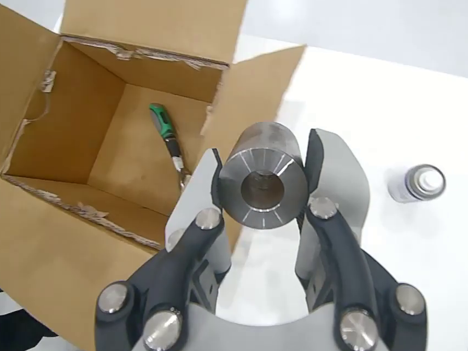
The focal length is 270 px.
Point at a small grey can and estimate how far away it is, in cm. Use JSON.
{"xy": [417, 182], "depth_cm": 30.2}
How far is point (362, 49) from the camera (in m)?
1.093
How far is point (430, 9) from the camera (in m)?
1.085
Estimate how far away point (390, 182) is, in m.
0.400
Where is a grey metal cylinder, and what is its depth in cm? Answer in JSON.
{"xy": [264, 178], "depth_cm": 10.9}
